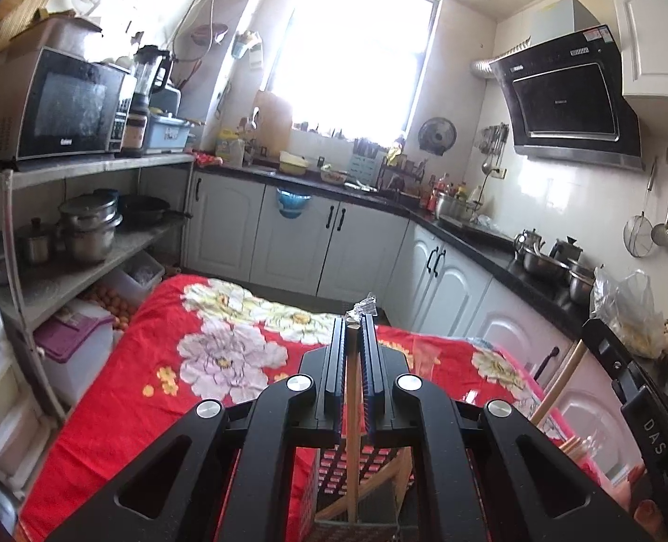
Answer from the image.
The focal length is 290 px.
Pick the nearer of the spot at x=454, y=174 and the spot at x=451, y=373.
The spot at x=451, y=373
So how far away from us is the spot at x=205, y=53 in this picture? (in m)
About 1.26 meters
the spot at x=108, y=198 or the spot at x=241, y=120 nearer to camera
The spot at x=108, y=198
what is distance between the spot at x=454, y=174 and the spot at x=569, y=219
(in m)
About 1.12 meters
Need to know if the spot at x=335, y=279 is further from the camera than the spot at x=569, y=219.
Yes
